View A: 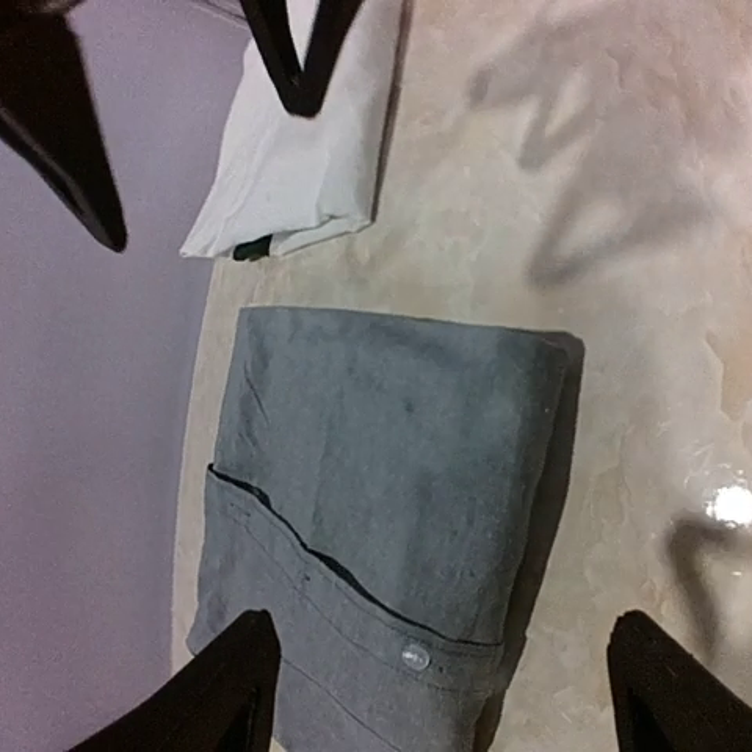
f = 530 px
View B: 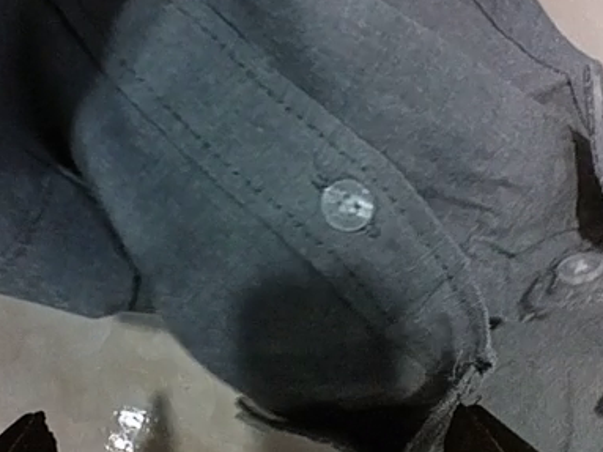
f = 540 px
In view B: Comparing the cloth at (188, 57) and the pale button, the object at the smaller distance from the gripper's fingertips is the cloth.
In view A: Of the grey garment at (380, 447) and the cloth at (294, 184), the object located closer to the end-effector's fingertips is the grey garment.
